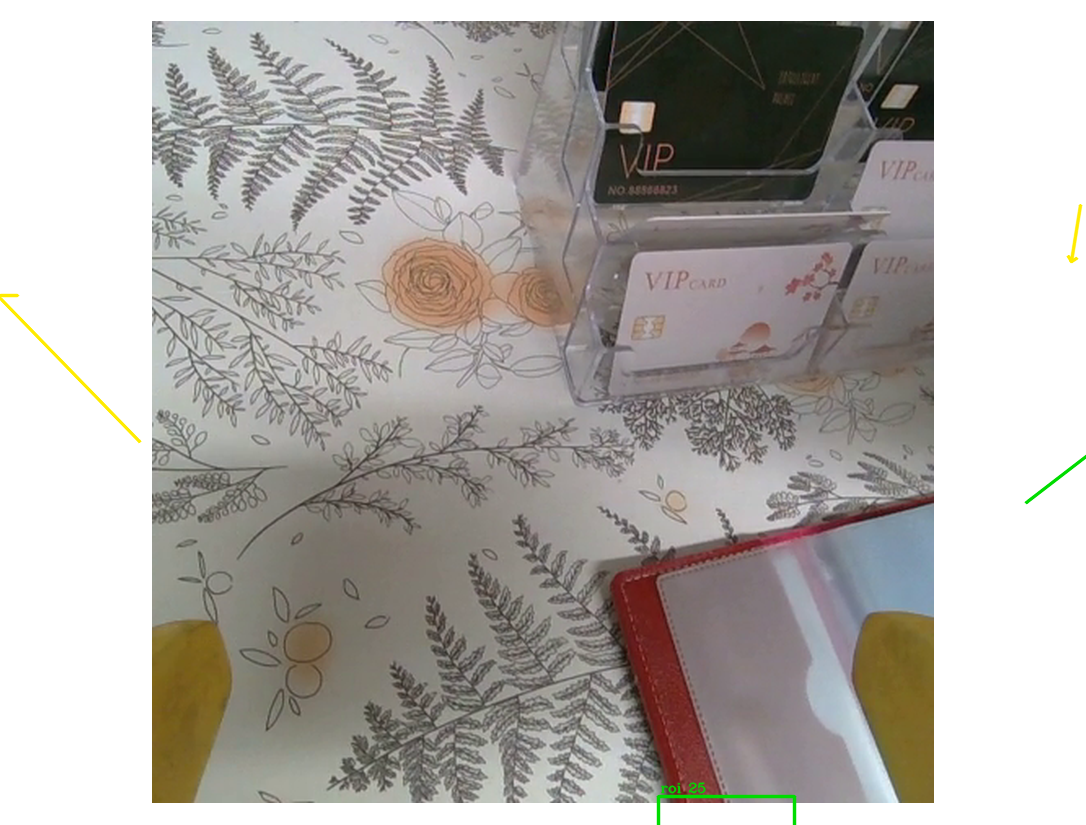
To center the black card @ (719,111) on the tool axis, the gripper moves 5.8 centimetres right and 7.1 centimetres up.
